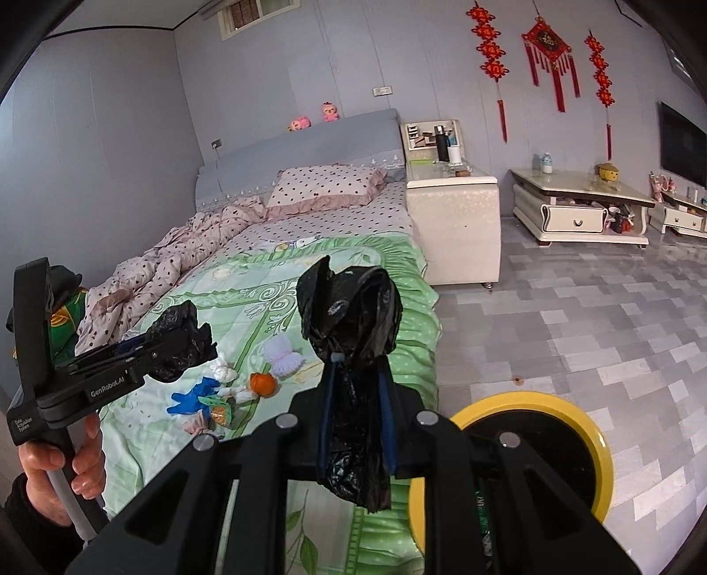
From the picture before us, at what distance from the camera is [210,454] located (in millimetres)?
61

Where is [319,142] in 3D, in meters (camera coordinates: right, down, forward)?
(-0.268, -1.263, 1.890)

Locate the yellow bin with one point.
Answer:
(575,420)

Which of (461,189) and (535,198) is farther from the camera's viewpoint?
(535,198)

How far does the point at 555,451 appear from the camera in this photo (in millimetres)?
268

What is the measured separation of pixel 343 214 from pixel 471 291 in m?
0.837

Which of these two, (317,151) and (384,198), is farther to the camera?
(317,151)

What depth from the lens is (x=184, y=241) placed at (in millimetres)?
1633

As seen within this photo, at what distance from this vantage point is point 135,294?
1.073 metres

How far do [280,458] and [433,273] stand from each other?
55.60 inches

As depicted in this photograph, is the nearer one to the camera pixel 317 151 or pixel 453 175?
pixel 453 175

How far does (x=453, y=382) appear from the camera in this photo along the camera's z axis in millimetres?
964

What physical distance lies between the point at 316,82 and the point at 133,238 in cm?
201.1

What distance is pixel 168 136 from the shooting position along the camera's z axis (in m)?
1.805

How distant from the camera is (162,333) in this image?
0.181 metres

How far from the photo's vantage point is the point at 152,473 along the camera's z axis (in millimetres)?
318

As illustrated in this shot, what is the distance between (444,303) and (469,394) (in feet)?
1.874

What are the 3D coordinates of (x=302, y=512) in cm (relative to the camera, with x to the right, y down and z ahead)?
(-6.4, 26.8, 26.4)
